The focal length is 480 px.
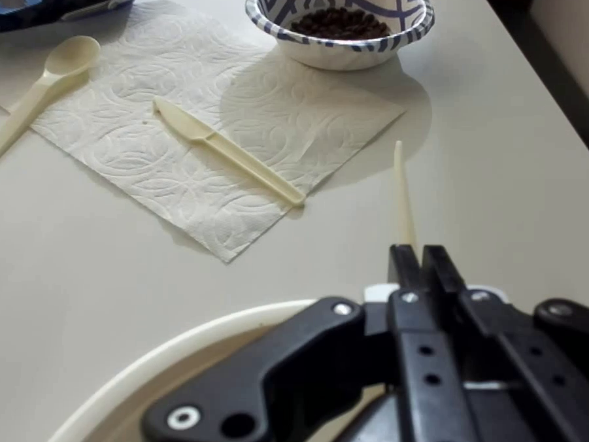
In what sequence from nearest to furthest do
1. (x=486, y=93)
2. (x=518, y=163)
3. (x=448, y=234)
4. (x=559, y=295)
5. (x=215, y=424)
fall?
(x=215, y=424)
(x=559, y=295)
(x=448, y=234)
(x=518, y=163)
(x=486, y=93)

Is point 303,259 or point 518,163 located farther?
point 518,163

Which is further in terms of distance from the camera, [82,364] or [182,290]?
[182,290]

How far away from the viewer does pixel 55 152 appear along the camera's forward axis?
0.31m

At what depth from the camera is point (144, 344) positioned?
21.8 cm

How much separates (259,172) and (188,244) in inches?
2.52

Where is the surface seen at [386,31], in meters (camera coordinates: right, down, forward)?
(0.081, -0.166, 0.418)

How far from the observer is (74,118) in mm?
333

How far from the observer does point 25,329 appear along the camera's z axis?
22.4 centimetres

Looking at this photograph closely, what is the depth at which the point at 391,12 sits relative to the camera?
0.42 m

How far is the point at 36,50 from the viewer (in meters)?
0.38

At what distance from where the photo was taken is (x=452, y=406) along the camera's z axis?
78mm

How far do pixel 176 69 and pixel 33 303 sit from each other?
0.21 meters

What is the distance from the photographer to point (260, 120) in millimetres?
331

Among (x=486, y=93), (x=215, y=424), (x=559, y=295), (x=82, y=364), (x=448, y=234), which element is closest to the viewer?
(x=215, y=424)

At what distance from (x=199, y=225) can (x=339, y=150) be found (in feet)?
0.35

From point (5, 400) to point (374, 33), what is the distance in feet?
1.21

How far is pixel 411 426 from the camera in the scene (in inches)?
2.85

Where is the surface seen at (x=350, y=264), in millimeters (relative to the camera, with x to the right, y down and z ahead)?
(29, 23, 248)

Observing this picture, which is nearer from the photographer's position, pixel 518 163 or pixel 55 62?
pixel 518 163

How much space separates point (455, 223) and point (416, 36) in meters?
0.16

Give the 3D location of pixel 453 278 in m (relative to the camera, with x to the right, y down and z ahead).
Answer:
(0.047, 0.017, 0.139)
